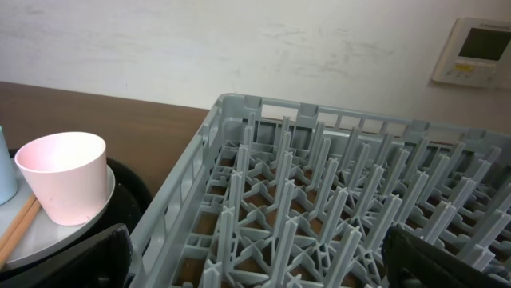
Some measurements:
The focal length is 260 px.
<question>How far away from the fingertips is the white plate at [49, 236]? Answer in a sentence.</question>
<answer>Distance from the claw tips to the white plate at [49, 236] is estimated at 288 mm.</answer>
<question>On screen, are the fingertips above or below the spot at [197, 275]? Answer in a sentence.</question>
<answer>The fingertips appear above the spot at [197, 275] in the photo.</answer>
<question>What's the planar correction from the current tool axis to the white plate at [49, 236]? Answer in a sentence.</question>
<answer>The in-plane displacement from the gripper axis to the white plate at [49, 236] amounts to 218 mm left and 132 mm down.</answer>
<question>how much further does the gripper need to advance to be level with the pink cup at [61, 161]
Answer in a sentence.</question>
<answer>In the gripper's forward direction, the gap from the tips to the pink cup at [61, 161] measures 179 mm.</answer>
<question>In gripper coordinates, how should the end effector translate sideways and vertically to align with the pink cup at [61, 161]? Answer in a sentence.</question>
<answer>In the end effector's frame, pointing the fingers straight at the pink cup at [61, 161] calls for a shift of 216 mm left and 66 mm down.</answer>
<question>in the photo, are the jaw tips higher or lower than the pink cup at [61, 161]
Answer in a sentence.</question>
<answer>The jaw tips are lower in the photo.</answer>
